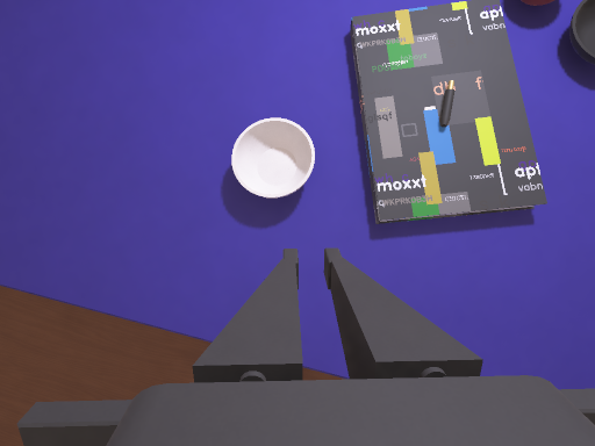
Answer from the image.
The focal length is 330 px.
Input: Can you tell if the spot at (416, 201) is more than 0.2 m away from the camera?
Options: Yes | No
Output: Yes
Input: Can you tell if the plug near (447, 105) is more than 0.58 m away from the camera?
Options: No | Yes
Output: No
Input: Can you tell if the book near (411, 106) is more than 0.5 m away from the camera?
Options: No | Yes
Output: No
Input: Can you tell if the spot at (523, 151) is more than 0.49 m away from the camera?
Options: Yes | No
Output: No
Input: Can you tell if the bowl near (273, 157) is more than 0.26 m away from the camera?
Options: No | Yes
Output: Yes
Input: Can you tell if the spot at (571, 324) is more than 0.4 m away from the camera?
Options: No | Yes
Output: No
